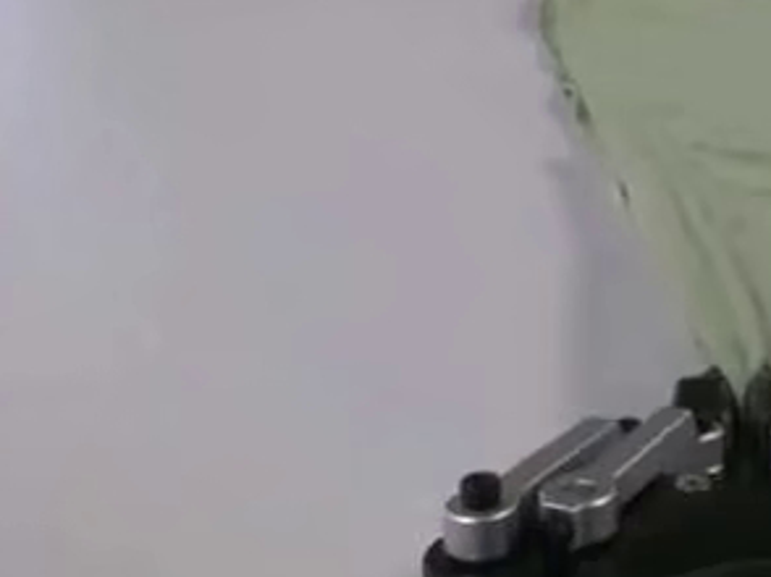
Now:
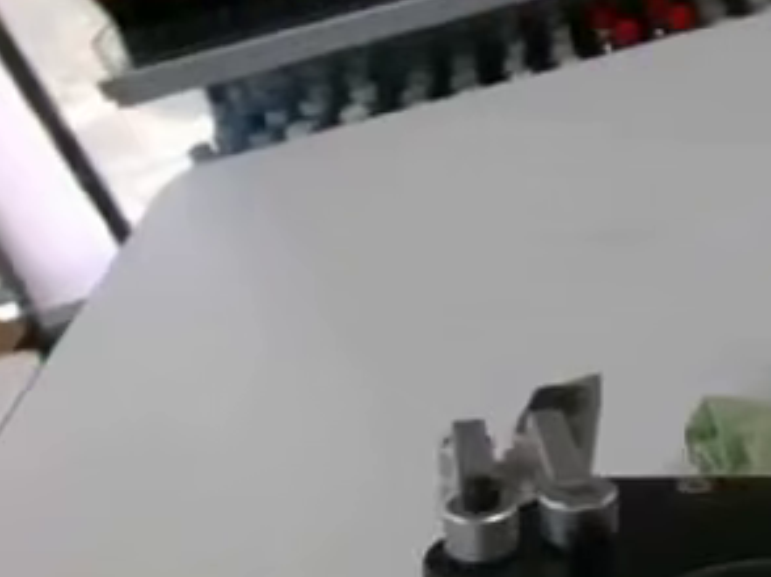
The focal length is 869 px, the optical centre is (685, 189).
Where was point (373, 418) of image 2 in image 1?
[130, 207]
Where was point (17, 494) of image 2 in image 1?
out of view
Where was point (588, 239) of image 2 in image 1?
[487, 97]
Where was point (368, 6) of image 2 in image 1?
out of view
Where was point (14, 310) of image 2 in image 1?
out of view
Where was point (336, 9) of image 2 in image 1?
out of view
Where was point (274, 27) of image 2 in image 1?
out of view
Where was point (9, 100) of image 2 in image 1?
out of view
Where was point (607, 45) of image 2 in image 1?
out of view
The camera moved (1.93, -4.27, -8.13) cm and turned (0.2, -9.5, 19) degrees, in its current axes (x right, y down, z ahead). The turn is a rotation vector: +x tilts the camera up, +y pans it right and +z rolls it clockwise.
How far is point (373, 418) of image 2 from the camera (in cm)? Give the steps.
Match in image 1: (130, 207)
Lens distortion: small
Without the rotation = (130, 207) rotated by (-0.2, 9.5, -19) degrees = (345, 351)
Parallax in y = 351 - 418 = -67 px
Pixels from centre = 351 - 189 = 162 px
Depth = (focal length × move down - pixels from centre × move ahead) / parallax = (869 × (-4.27) - 162 × (-8.13)) / (-67) = (-3710.63 - (-1317.06)) / (-67) = -2393.57 / (-67) = 35.7 cm
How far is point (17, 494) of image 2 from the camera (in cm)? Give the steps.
Match in image 1: out of view, so can't triangulate
Estimated depth ≈ 36.0 cm
